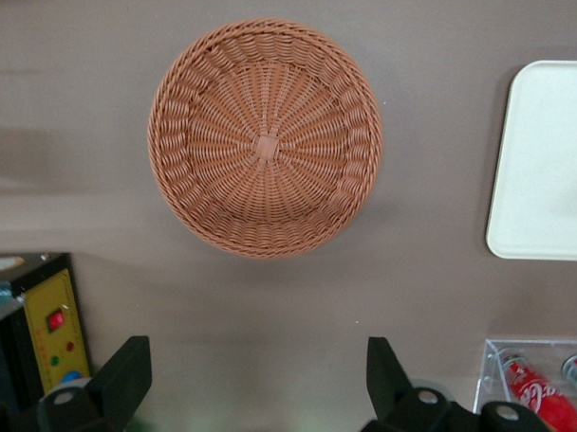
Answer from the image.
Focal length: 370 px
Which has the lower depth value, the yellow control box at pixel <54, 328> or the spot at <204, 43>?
The spot at <204, 43> is in front.

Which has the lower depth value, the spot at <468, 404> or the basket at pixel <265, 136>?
The basket at pixel <265, 136> is in front.

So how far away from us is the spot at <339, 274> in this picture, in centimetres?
Looks like 55.4 centimetres.

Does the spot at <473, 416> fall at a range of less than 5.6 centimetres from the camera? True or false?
False

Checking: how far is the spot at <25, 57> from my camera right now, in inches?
The depth is 19.7 inches.

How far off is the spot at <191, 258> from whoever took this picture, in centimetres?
Roughly 55.9 centimetres.

